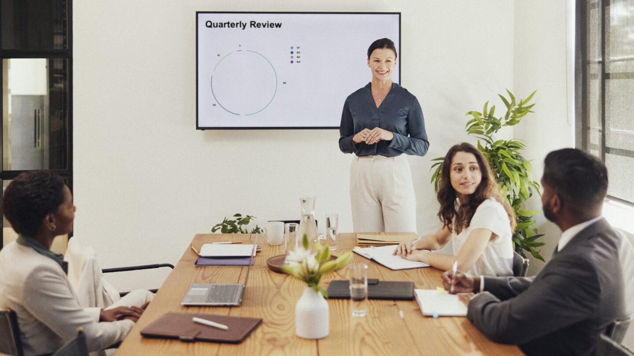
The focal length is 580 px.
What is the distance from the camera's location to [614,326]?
63.3 inches

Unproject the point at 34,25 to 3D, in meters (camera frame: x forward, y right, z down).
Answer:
(4.55, -2.20, -1.19)

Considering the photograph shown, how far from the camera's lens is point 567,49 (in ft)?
13.1

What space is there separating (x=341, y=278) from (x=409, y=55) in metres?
2.79

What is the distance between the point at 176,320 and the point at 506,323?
36.9 inches

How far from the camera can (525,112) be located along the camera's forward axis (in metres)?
4.13

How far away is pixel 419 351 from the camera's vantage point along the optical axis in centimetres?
152

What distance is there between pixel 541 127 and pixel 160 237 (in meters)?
3.01

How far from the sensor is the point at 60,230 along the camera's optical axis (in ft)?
6.31

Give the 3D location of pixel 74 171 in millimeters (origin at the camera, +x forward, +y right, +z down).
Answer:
(4516, -1875, -49)

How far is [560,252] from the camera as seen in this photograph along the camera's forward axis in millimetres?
1612

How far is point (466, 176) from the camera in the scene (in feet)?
8.30

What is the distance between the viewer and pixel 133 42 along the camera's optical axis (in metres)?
4.47

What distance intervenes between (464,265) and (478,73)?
272 cm

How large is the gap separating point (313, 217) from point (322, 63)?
235cm

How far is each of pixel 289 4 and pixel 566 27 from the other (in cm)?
199

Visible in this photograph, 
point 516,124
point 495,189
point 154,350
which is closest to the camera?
point 154,350

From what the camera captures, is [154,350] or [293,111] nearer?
[154,350]

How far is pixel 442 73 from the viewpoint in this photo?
15.0 feet

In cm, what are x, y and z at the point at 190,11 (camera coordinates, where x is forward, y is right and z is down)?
(447, -97, -127)

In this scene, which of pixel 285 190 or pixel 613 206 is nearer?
pixel 613 206

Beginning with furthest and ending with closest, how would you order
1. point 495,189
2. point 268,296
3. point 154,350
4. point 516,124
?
point 516,124 > point 495,189 > point 268,296 > point 154,350

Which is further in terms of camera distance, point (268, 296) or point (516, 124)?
point (516, 124)
